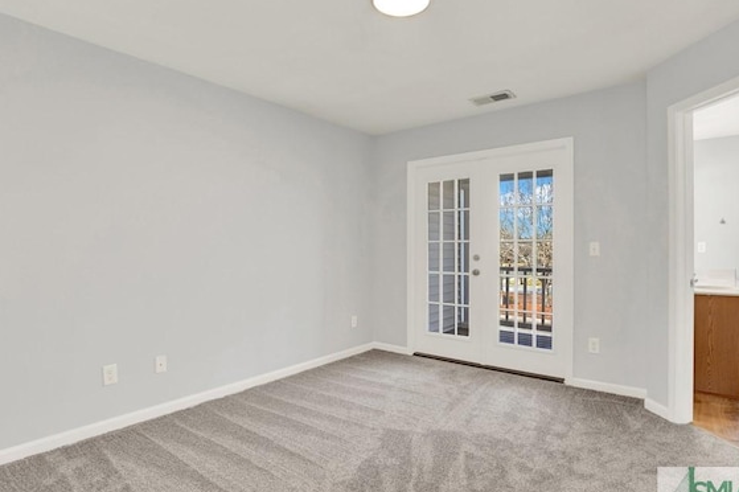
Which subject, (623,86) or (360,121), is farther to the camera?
(360,121)

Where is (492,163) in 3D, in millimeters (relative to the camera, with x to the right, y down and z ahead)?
(1197, -805, 4104)

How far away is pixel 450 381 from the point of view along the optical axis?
12.2 feet

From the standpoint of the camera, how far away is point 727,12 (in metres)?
2.30

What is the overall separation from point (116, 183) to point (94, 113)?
0.45 meters

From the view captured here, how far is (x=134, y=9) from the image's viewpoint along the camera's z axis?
2.29m

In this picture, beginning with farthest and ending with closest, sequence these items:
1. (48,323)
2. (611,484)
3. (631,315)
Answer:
(631,315) > (48,323) > (611,484)

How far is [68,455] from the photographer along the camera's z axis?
2.42 m

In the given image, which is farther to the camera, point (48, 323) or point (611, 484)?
point (48, 323)

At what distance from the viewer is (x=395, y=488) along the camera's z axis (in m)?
2.10

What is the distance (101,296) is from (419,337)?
3033 mm

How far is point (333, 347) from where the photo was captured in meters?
4.40

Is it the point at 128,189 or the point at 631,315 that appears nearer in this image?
the point at 128,189

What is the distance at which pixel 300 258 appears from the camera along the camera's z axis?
4045mm

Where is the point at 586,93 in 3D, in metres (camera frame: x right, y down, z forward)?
(1.82, -1.28, 3.54)

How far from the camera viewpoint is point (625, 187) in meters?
3.36

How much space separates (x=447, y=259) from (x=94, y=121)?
10.7 feet

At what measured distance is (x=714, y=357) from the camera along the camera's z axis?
3.46m

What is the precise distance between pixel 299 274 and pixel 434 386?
159cm

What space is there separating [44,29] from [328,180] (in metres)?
2.47

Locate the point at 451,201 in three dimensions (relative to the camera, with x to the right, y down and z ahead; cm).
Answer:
(86, -46, 442)

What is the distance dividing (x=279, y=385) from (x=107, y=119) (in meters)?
2.38

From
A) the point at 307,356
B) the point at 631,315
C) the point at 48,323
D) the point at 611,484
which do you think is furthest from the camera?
the point at 307,356
